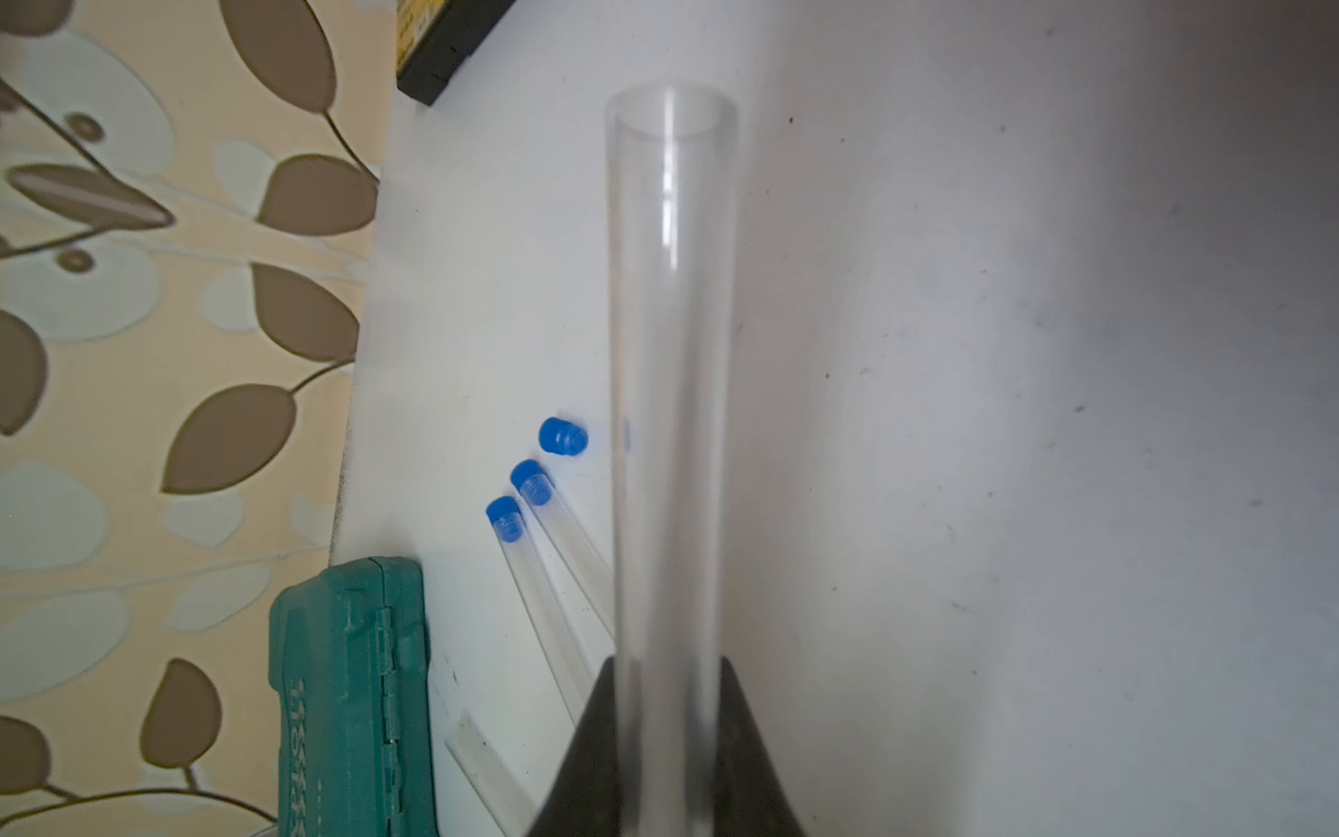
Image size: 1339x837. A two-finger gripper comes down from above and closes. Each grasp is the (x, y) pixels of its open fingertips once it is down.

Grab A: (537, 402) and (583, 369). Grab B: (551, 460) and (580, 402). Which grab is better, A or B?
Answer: B

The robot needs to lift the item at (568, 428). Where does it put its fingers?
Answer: [[568, 479], [573, 395]]

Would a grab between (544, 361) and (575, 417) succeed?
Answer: No

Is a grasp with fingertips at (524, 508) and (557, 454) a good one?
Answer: No

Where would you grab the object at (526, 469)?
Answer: [[517, 432], [561, 545]]

